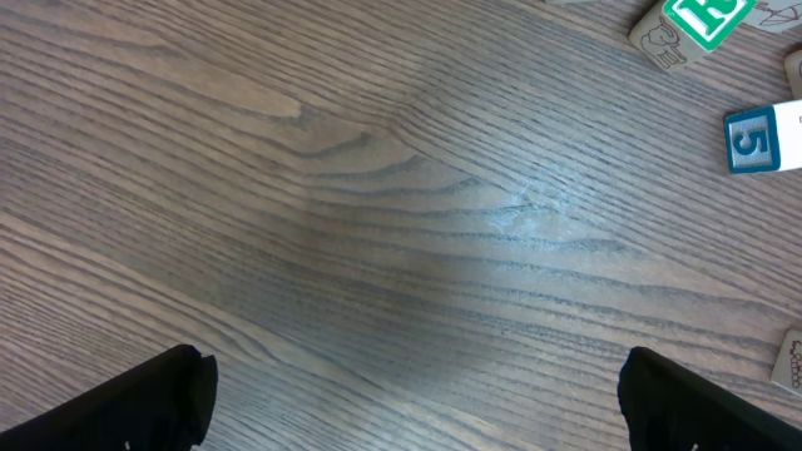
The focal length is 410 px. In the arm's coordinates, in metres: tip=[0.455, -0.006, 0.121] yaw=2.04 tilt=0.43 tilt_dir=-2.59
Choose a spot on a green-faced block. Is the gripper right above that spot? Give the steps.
Green-faced block: pixel (692, 25)
Going straight down, the gripper lands at: (408, 282)
Error right in the picture: about 0.123 m
Error up in the picture: about 0.121 m
Picture right, in the arm's axes = (cos(yaw), sin(yaw)) = (cos(2.04), sin(2.04)) = (-0.452, 0.892)
Picture up, in the arm's axes = (-sin(yaw), cos(yaw)) = (-0.892, -0.452)
Move = error right * picture right + error up * picture up = 0.123 * (-0.452, 0.892) + 0.121 * (-0.892, -0.452) = (-0.164, 0.055) m
Goal = tip + move = (0.455, -0.006) + (-0.164, 0.055) = (0.291, 0.049) m
Distance to move = sqrt((-0.164)^2 + 0.055^2) = 0.173 m
Lined up (within 0.02 m)? 0.173 >= 0.02, so no
